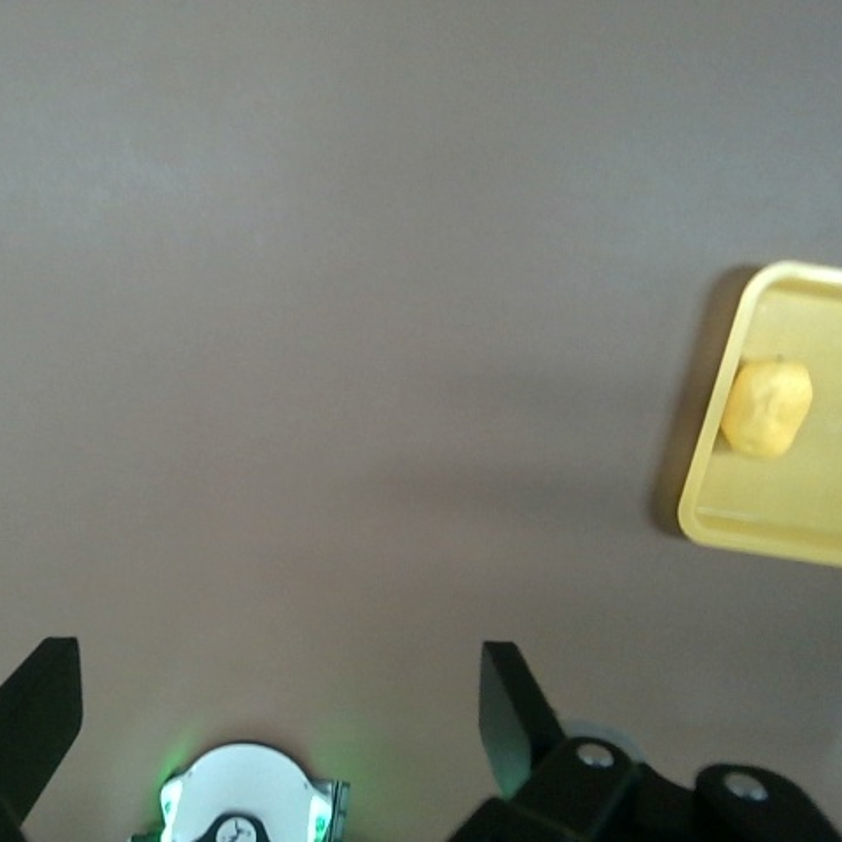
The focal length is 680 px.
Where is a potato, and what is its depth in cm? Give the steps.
Position in the image: (769, 404)
Edges: (748, 454), (785, 361)
Apparent size = √((785 − 748)² + (454 − 361)²) = 100 px
Real size ≈ 8.6 cm
Distance from the camera = focal length × real size ÷ apparent size = 680 × 8.6 ÷ 100 = 58.5 cm
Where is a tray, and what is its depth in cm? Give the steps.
Position in the image: (793, 527)
Edges: (777, 554), (820, 266)
Apparent size = √((820 − 777)² + (554 − 266)²) = 291 px
Real size ≈ 26.1 cm
Distance from the camera = focal length × real size ÷ apparent size = 680 × 26.1 ÷ 291 = 61.0 cm
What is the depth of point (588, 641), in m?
0.677
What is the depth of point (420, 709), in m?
0.704
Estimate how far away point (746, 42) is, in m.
0.554
